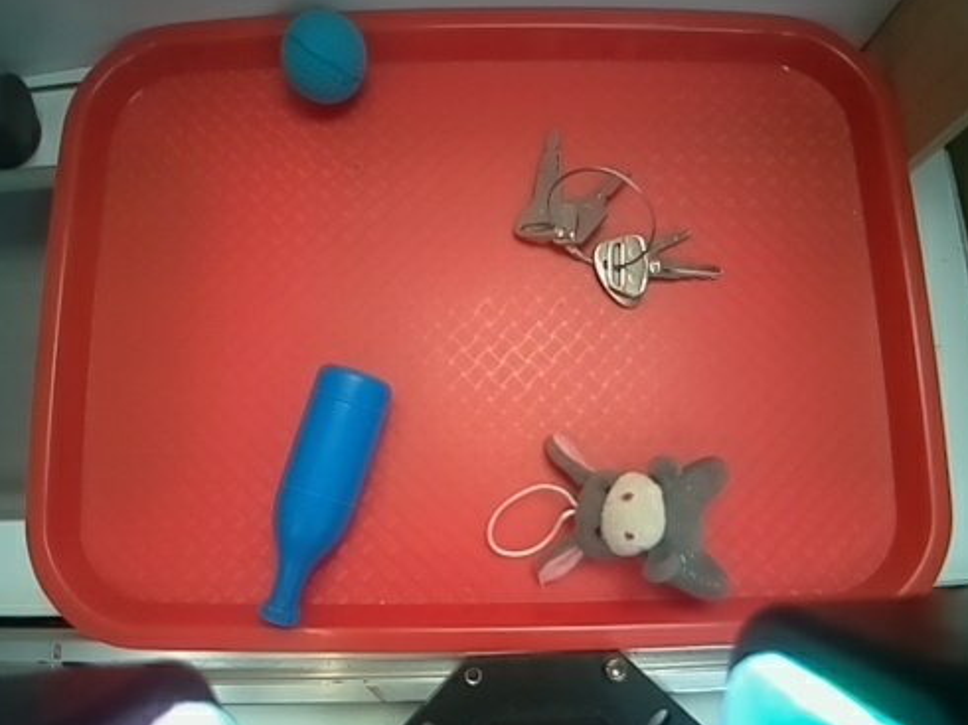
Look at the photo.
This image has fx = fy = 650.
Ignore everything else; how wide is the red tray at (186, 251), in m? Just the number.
0.413

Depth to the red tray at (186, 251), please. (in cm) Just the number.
30.8

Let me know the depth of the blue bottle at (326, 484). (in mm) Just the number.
268

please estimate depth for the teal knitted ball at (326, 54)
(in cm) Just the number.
29.5

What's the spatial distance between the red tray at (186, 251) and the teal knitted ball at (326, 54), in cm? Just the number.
11.4

